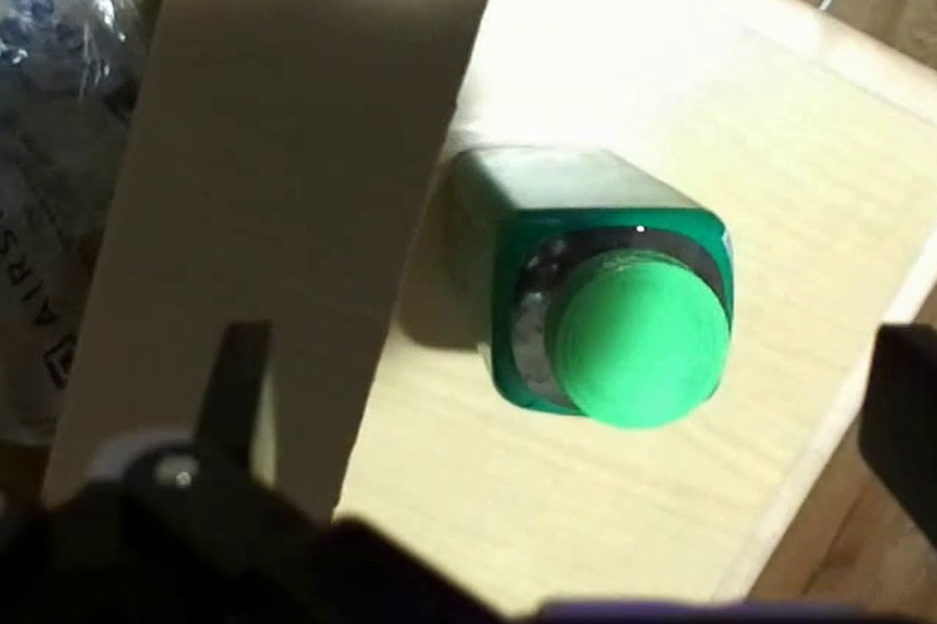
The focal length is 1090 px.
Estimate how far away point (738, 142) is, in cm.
54.6
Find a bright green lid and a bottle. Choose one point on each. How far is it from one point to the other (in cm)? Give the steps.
Bright green lid: pixel (635, 319), depth ≈ 34.8 cm
Bottle: pixel (589, 255), depth ≈ 36.5 cm
Offset in the image plane ≈ 2.3 cm
Depth offset = 36.5 - 34.8 = 1.7 cm
Distance = √(offset in the image plane² + depth offset²) = √(2.3² + 1.7²) = 2.9 cm
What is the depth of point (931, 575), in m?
1.554
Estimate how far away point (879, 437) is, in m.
0.156
